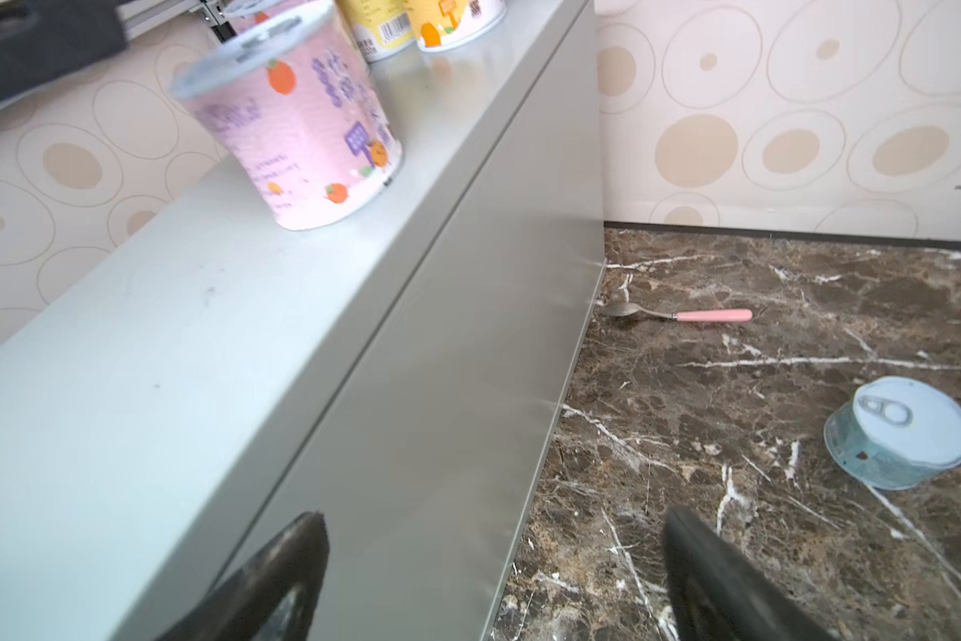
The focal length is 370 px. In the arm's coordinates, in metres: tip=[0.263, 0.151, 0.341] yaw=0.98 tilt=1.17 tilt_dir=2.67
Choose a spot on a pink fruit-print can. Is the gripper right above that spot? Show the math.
Pink fruit-print can: at (282, 95)
Going straight down, the gripper lands at: (588, 608)
Gap right in the image ≈ -0.060 m
Gap up in the image ≈ 0.127 m
Image right, in the arm's axes = (cos(yaw), sin(yaw)) = (cos(0.98), sin(0.98)) = (0.557, 0.830)
Image up, in the arm's axes = (-sin(yaw), cos(yaw)) = (-0.830, 0.557)
Move = gap right · image right + gap up · image up = -0.060 · (0.557, 0.830) + 0.127 · (-0.830, 0.557) = (-0.139, 0.021) m
New position = tip + move = (0.263, 0.151) + (-0.139, 0.021) = (0.124, 0.172) m
Length of the move = √((-0.139)² + 0.021²) = 0.141 m
Lined up (within 0.02 m)? 0.141 ≥ 0.02, so no
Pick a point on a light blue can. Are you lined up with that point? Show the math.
Light blue can: at (901, 433)
Going straight down, the gripper lands at: (588, 608)
Gap right in the image ≈ 0.282 m
Gap up in the image ≈ 0.101 m
Image right, in the arm's axes = (cos(yaw), sin(yaw)) = (cos(0.98), sin(0.98)) = (0.557, 0.830)
Image up, in the arm's axes = (-sin(yaw), cos(yaw)) = (-0.830, 0.557)
Move = gap right · image right + gap up · image up = 0.282 · (0.557, 0.830) + 0.101 · (-0.830, 0.557) = (0.073, 0.290) m
New position = tip + move = (0.263, 0.151) + (0.073, 0.290) = (0.336, 0.441) m
Length of the move = √(0.073² + 0.290²) = 0.299 m
Lined up (within 0.02 m)? 0.299 ≥ 0.02, so no
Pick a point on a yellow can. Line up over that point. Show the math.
Yellow can: at (448, 20)
Going straight down, the gripper lands at: (588, 608)
Gap right in the image ≈ -0.017 m
Gap up in the image ≈ 0.296 m
Image right, in the arm's axes = (cos(yaw), sin(yaw)) = (cos(0.98), sin(0.98)) = (0.557, 0.830)
Image up, in the arm's axes = (-sin(yaw), cos(yaw)) = (-0.830, 0.557)
Move = gap right · image right + gap up · image up = -0.017 · (0.557, 0.830) + 0.296 · (-0.830, 0.557) = (-0.255, 0.151) m
New position = tip + move = (0.263, 0.151) + (-0.255, 0.151) = (0.008, 0.302) m
Length of the move = √((-0.255)² + 0.151²) = 0.296 m
Lined up already (within 0.02 m)? 0.296 ≥ 0.02, so no
